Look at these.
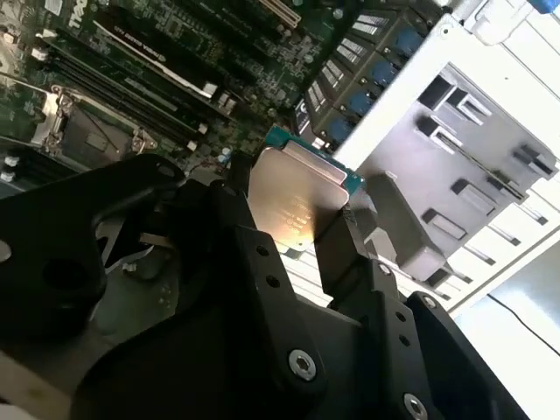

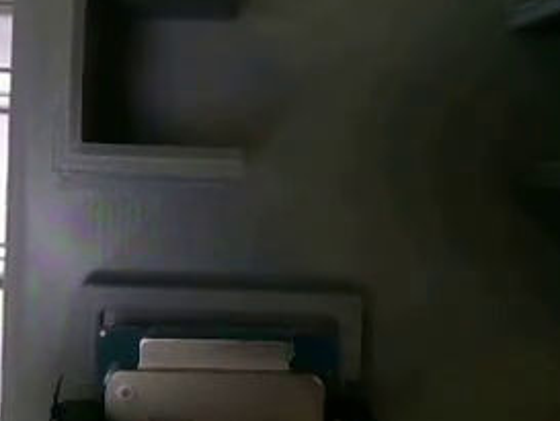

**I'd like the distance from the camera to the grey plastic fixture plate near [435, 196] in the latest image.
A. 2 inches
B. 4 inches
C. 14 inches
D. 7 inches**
D. 7 inches

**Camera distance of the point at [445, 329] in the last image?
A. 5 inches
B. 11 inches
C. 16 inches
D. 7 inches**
D. 7 inches

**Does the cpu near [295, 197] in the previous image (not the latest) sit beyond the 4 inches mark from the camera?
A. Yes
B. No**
A. Yes

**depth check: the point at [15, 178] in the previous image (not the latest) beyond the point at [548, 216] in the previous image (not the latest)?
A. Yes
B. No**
B. No

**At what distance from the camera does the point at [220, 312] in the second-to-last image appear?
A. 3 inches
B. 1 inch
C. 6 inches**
A. 3 inches

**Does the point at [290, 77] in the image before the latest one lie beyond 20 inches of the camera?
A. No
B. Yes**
A. No

